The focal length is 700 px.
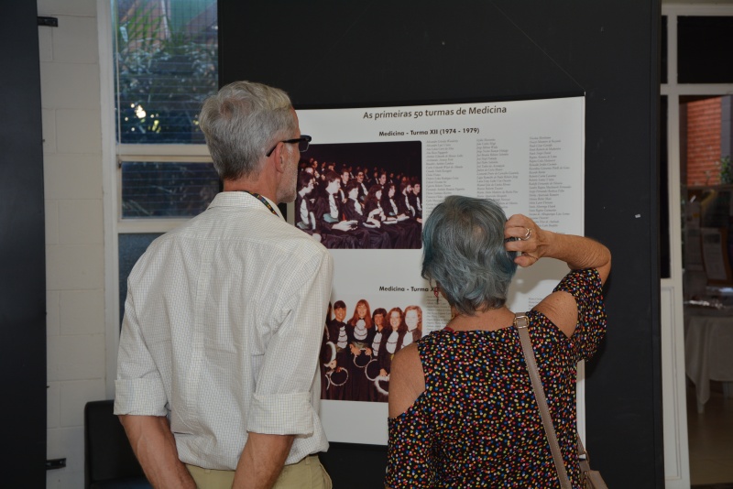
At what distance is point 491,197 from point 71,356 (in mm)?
2296

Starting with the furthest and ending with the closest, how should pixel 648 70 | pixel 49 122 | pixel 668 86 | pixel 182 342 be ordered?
pixel 668 86
pixel 49 122
pixel 648 70
pixel 182 342

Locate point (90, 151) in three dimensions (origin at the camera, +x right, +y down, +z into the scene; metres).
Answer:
(-1.37, -0.46, 3.50)

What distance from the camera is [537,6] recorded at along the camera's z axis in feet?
8.05

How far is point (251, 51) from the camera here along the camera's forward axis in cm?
271

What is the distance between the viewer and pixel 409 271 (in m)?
2.58

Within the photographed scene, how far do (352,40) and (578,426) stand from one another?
5.31 feet

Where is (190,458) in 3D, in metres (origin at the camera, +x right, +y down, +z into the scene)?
(-0.41, 0.50, 1.63)

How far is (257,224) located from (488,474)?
721 millimetres

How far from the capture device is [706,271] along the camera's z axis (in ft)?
21.3

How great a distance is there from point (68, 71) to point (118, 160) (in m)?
0.49

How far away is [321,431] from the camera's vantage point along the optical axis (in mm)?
1610

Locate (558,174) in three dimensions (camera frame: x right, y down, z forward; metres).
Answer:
(0.66, -0.24, 2.41)

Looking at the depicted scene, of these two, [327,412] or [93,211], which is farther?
[93,211]

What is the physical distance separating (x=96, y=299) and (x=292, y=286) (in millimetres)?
2403

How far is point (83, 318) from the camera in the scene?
352 centimetres

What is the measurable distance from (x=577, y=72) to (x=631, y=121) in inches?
9.8

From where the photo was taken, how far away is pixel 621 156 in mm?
2420

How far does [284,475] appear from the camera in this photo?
5.26ft

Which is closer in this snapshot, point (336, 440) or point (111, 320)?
point (336, 440)

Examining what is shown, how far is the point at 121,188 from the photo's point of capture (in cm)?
364

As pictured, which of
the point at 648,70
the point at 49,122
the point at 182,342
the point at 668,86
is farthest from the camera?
the point at 668,86

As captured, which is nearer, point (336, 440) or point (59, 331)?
point (336, 440)
